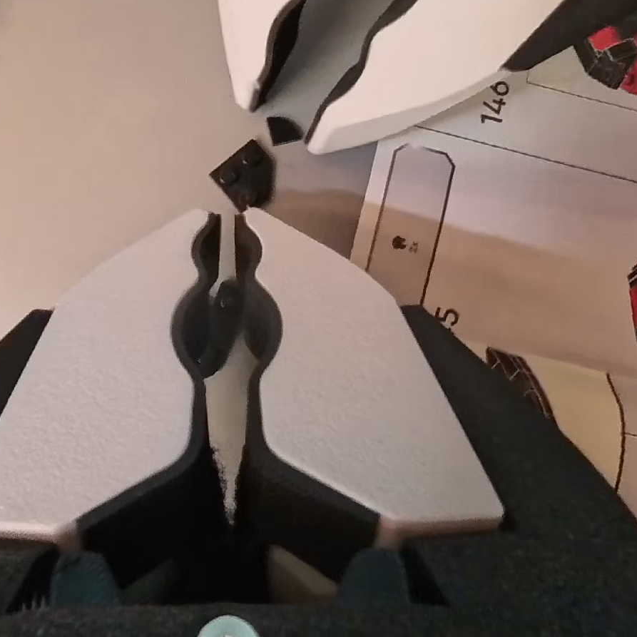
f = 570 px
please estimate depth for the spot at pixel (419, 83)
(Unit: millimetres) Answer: The depth is 119 mm.
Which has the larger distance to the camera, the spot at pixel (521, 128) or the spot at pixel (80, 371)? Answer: The spot at pixel (521, 128) sits farther back.
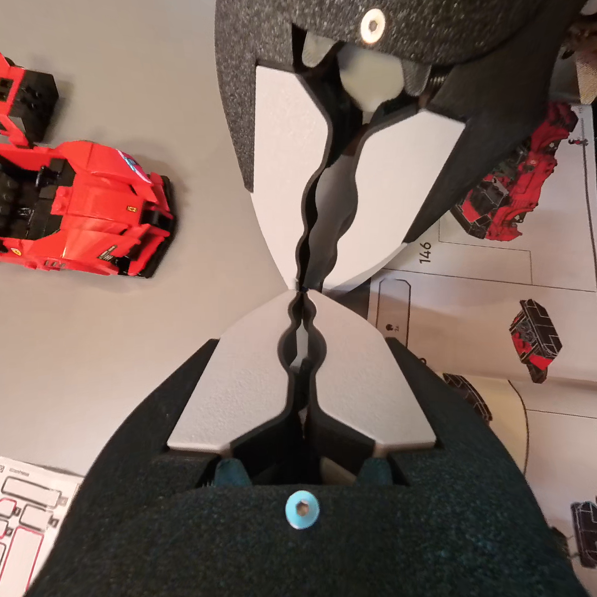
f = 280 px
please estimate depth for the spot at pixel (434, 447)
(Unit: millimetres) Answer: The depth is 61 mm.
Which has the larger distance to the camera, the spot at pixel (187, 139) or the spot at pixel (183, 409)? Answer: The spot at pixel (187, 139) sits farther back.
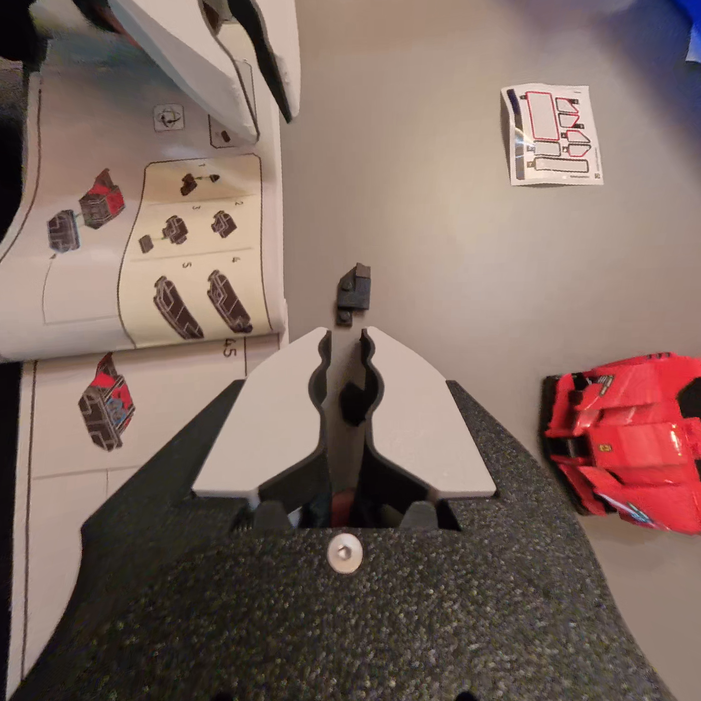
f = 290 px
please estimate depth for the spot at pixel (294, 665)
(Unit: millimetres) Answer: The depth is 39 mm.
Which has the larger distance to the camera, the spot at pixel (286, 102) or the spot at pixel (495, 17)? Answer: The spot at pixel (495, 17) sits farther back.
